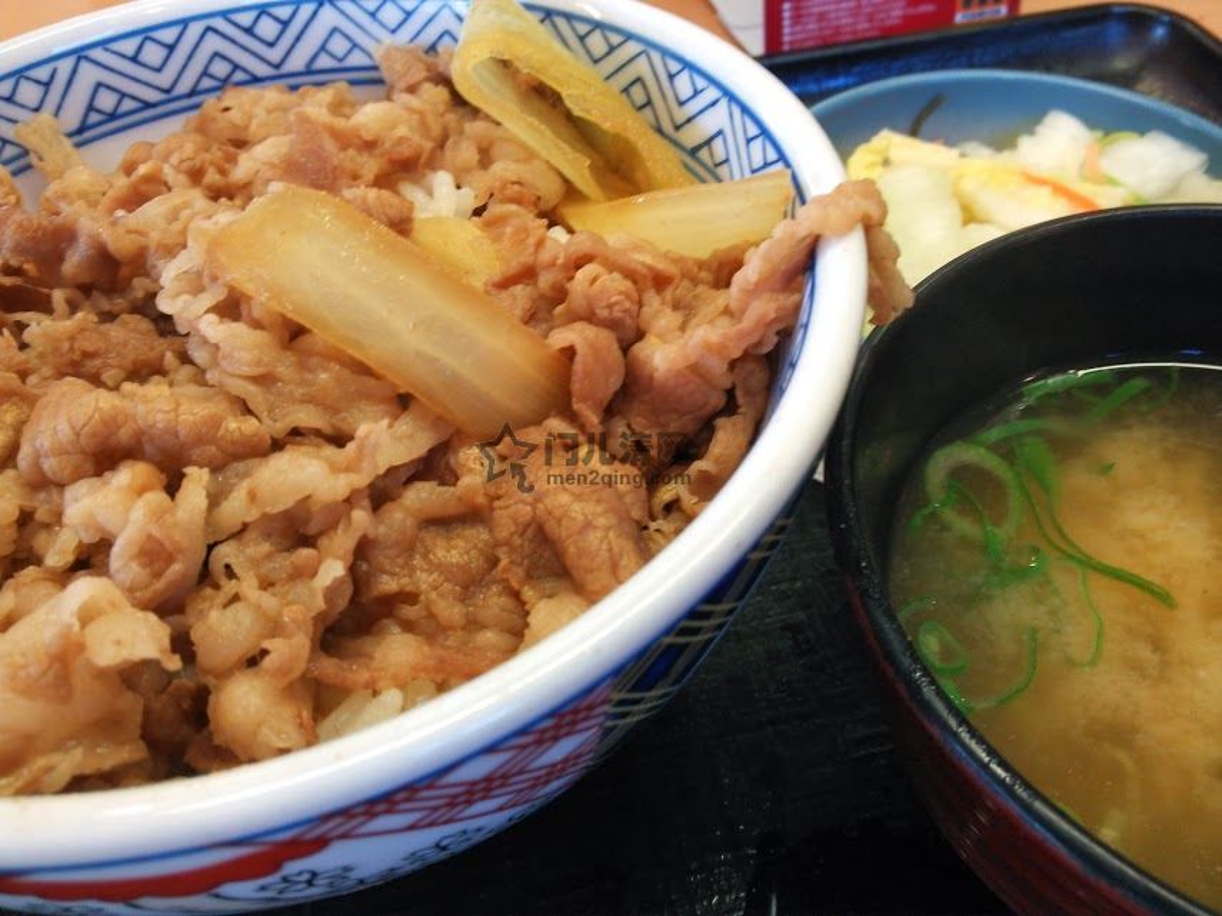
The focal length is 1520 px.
[request] depth of the chopped green onion seen at (1086, 558)
Roughly is fine.
[reply] It's roughly 207 mm from the lens.
